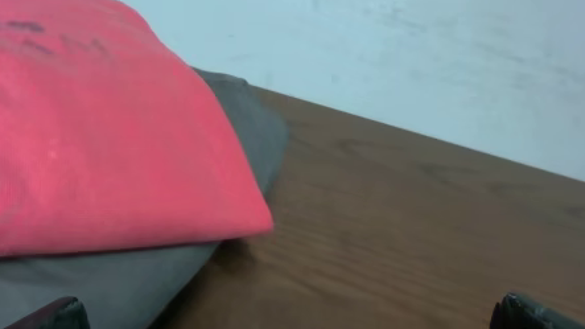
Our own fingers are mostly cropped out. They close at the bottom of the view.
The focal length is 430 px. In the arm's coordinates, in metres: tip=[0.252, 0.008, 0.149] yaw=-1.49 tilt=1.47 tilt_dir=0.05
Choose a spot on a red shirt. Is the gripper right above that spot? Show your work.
Red shirt: at (66, 127)
Going straight down, the gripper lands: below the image
Error right in the image ~ -0.099 m
Error up in the image ~ 0.117 m
Image right, in the arm's axes = (cos(yaw), sin(yaw)) = (cos(-1.49), sin(-1.49)) = (0.081, -0.997)
Image up, in the arm's axes = (-sin(yaw), cos(yaw)) = (0.997, 0.081)
Move = error right * image right + error up * image up = -0.099 * (0.081, -0.997) + 0.117 * (0.997, 0.081) = (0.109, 0.108) m
Goal = tip + move = (0.252, 0.008) + (0.109, 0.108) = (0.361, 0.116) m
Length of the move = sqrt(0.109**2 + 0.108**2) = 0.153 m
Lined up (within 0.02 m)? 0.153 >= 0.02, so no
